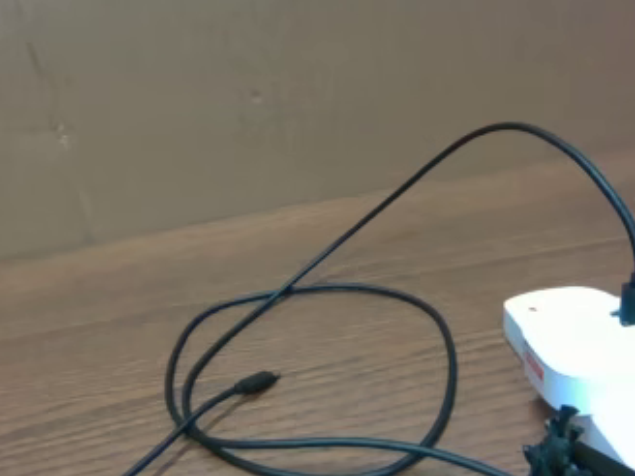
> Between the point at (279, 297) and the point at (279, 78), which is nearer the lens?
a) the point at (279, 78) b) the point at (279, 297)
b) the point at (279, 297)
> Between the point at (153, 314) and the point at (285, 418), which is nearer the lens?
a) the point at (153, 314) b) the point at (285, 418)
b) the point at (285, 418)
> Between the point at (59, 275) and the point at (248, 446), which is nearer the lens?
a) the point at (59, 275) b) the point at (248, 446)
b) the point at (248, 446)
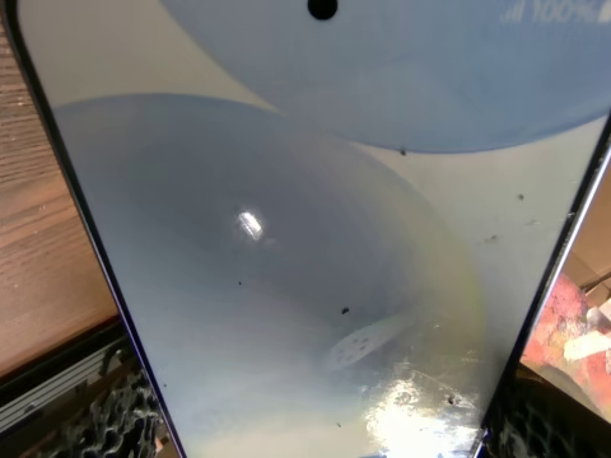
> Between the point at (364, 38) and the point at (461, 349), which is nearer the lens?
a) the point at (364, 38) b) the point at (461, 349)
a) the point at (364, 38)
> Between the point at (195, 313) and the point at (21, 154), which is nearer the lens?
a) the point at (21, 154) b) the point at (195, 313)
b) the point at (195, 313)
